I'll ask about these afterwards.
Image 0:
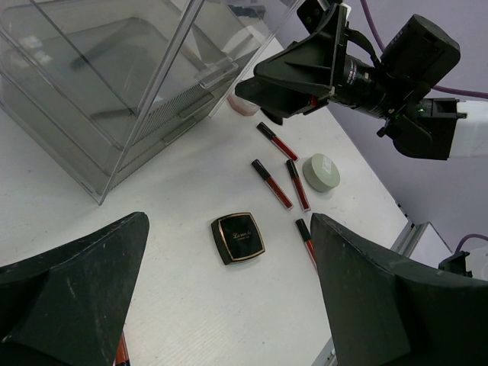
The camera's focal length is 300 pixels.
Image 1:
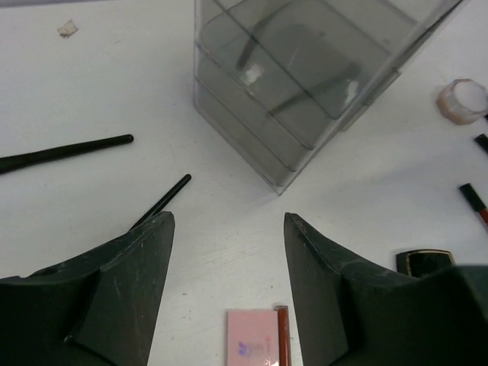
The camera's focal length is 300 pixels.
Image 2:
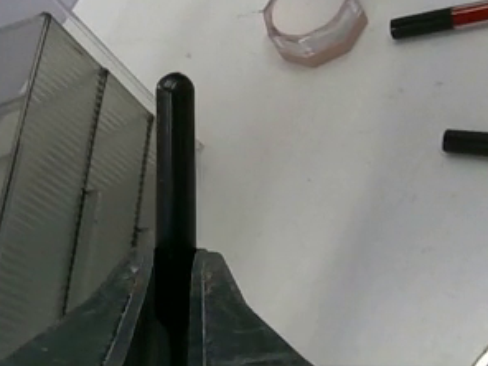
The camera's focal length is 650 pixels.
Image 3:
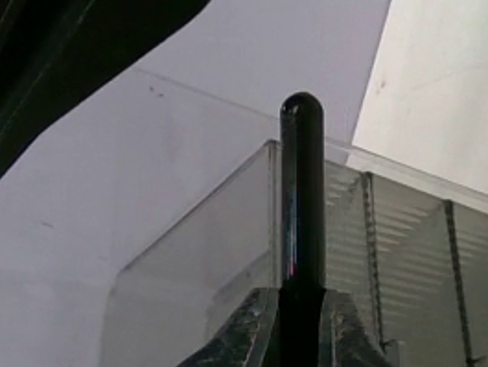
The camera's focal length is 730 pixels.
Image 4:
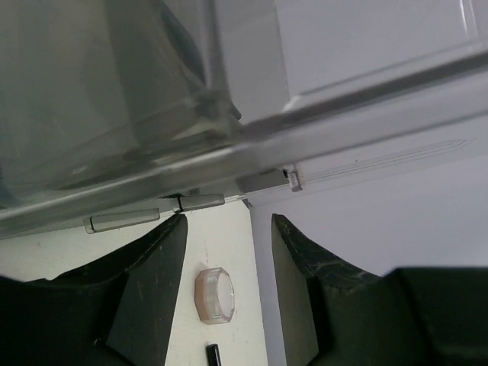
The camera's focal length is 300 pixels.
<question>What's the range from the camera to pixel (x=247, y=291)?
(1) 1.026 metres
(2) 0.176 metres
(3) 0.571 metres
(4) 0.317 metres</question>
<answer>(3) 0.571 metres</answer>
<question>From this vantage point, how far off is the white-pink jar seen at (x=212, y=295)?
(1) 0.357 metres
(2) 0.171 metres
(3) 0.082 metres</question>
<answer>(1) 0.357 metres</answer>
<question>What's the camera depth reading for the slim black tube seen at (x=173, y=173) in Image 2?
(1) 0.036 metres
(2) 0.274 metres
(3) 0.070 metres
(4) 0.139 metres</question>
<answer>(4) 0.139 metres</answer>
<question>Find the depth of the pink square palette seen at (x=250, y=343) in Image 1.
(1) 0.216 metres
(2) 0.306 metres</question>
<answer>(2) 0.306 metres</answer>
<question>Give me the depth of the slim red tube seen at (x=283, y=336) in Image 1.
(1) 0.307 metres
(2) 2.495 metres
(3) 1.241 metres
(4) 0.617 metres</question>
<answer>(1) 0.307 metres</answer>
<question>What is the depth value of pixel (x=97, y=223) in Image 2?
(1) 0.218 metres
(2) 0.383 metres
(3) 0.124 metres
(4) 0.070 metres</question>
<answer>(2) 0.383 metres</answer>
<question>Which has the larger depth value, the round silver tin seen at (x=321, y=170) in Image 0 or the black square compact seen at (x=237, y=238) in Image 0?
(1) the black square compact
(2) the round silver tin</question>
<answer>(2) the round silver tin</answer>
